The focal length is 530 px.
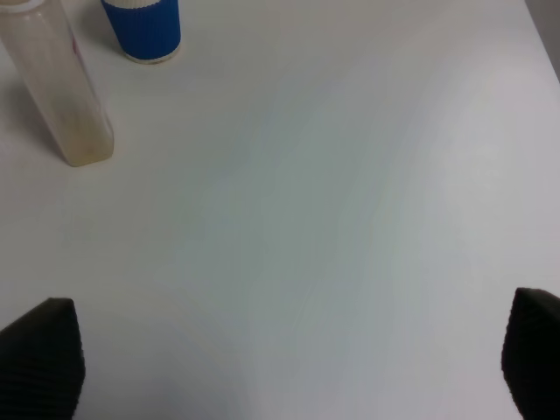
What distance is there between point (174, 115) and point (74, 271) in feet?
0.54

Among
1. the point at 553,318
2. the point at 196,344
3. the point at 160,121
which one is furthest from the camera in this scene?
the point at 160,121

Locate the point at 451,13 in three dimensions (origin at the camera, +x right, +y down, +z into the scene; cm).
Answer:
(18.3, -21.0, 56.0)

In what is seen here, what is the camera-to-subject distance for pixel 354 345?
34.2cm

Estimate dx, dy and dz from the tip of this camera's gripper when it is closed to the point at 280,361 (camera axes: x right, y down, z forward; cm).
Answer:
(-0.3, 6.4, 21.6)

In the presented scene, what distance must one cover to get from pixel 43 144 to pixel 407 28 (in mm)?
368

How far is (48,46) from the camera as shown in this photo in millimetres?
327

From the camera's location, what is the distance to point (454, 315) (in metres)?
0.36

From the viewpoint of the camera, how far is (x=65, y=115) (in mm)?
375

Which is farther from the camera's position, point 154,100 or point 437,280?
point 154,100

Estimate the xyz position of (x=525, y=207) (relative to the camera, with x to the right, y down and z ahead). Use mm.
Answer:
(190, -4, 409)

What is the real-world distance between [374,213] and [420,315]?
0.09 metres

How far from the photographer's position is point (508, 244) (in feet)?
1.28

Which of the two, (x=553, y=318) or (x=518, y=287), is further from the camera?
(x=518, y=287)

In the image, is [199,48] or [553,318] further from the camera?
[199,48]

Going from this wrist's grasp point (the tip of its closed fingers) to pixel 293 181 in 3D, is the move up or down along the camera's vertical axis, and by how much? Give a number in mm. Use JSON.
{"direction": "up", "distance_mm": 56}

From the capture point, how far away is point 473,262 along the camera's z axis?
1.246ft

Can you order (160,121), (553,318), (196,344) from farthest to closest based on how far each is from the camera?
(160,121) > (196,344) > (553,318)

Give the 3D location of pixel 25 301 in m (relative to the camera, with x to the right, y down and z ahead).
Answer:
(-0.171, 0.060, 0.360)

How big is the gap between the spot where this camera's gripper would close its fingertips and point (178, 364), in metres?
0.23

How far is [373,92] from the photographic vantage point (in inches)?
19.19

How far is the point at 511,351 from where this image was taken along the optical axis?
0.12 m

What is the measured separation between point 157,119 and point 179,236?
0.417 feet

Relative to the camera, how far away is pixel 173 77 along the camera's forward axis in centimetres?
49.5

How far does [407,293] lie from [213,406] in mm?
149

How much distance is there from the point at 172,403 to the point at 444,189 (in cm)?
25.7

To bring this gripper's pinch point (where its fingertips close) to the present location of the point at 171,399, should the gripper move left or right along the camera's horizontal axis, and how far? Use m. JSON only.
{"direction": "left", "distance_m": 0.069}
